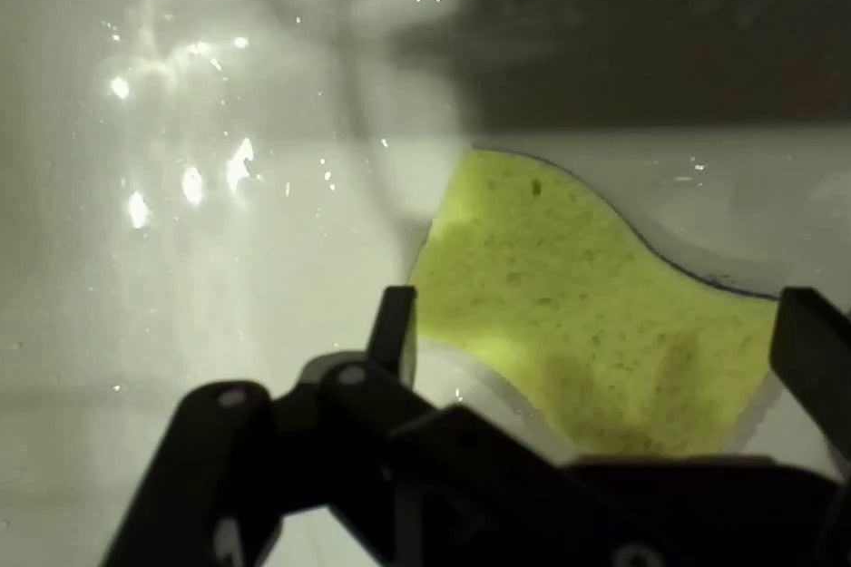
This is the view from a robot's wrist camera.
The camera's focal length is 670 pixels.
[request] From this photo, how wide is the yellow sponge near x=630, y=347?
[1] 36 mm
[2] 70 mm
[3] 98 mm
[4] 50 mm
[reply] 2
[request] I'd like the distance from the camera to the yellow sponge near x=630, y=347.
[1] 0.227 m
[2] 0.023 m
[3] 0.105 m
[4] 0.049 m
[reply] 1
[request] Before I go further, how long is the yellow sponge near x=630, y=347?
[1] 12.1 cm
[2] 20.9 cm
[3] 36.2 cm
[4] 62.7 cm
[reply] 1
